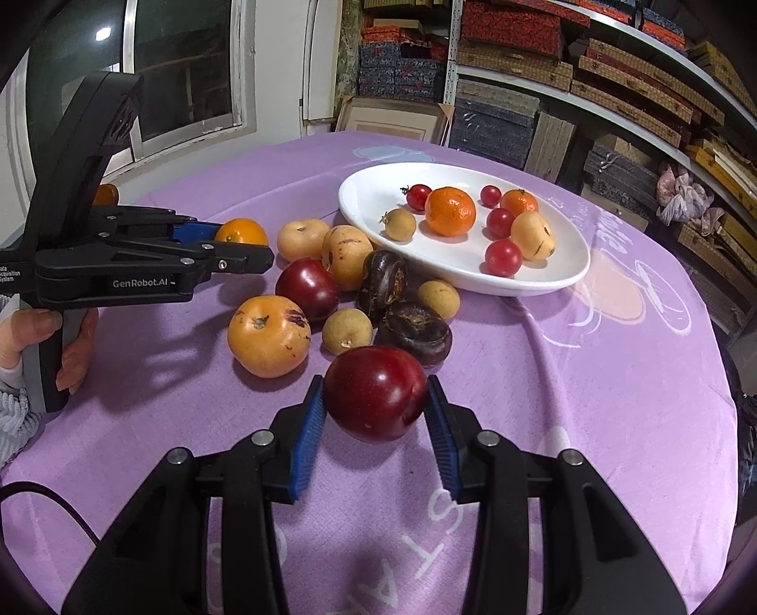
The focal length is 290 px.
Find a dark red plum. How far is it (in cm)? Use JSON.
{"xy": [376, 392], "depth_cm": 10.0}
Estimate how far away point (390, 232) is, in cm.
23.9
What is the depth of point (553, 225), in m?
0.28
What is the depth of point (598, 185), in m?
0.87
